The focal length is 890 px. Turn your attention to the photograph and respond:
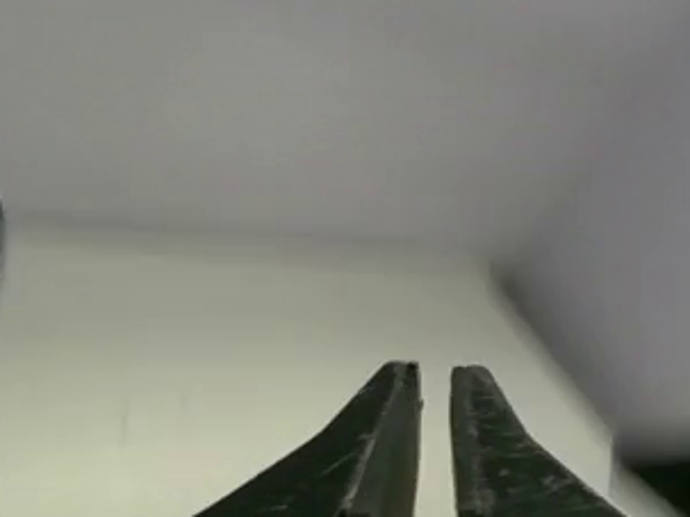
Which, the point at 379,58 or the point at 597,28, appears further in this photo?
the point at 597,28

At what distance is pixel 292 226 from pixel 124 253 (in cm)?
15.6

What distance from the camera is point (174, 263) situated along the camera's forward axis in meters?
0.776

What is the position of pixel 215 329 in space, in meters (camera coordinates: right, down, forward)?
(-0.101, 0.057, 0.730)

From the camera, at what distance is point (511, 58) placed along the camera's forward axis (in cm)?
80.1

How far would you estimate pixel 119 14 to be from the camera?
0.634 metres

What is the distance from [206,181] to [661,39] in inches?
18.39

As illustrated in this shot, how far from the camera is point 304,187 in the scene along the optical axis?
0.807 meters

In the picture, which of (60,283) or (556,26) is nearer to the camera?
(60,283)

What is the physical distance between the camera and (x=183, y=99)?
0.697 metres

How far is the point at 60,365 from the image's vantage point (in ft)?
2.054

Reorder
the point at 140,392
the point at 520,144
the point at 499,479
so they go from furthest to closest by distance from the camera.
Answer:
the point at 520,144
the point at 140,392
the point at 499,479

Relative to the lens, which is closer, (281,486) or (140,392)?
(281,486)

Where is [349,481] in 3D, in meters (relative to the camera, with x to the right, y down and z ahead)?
(0.001, 0.023, 0.093)

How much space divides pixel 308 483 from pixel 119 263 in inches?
26.58

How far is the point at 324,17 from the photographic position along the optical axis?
2.294ft

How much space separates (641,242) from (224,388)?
453mm

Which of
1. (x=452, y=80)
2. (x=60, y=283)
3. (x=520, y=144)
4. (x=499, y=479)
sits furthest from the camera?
(x=520, y=144)

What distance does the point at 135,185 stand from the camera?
733 mm

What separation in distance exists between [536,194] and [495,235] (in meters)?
0.063

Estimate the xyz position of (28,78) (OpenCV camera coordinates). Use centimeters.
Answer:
(-21.2, -12.2, 63.8)

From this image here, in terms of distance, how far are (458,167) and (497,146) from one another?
44mm

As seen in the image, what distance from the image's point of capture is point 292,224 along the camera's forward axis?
83.3 centimetres
